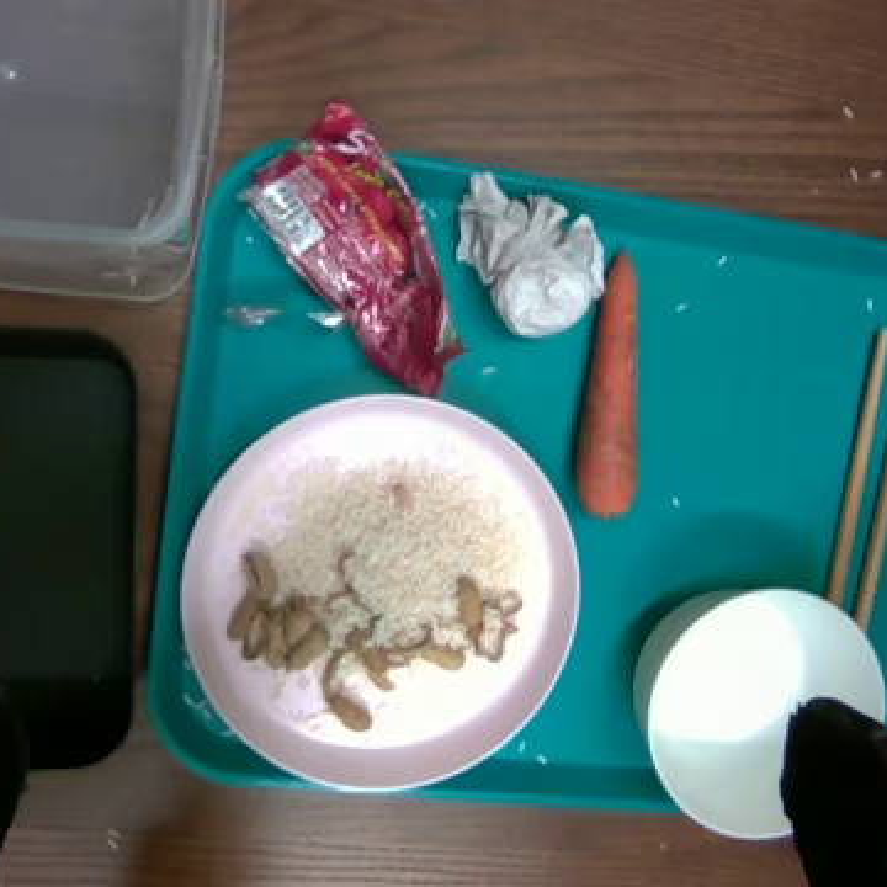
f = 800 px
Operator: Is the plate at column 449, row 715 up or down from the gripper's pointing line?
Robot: down
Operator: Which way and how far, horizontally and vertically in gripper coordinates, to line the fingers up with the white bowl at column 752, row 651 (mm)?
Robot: right by 173 mm, down by 195 mm
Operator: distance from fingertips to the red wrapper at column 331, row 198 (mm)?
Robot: 311 mm
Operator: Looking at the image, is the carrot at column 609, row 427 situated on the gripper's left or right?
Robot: right
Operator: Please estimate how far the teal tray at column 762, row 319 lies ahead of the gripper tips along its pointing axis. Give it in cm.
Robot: 33.3 cm
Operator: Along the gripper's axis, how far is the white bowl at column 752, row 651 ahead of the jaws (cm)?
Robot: 24.1 cm
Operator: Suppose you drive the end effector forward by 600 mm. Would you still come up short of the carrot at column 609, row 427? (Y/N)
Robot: N
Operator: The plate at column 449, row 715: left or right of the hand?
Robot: right
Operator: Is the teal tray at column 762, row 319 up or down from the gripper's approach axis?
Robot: down
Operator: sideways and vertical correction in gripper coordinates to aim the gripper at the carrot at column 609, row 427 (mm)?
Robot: right by 97 mm, down by 88 mm
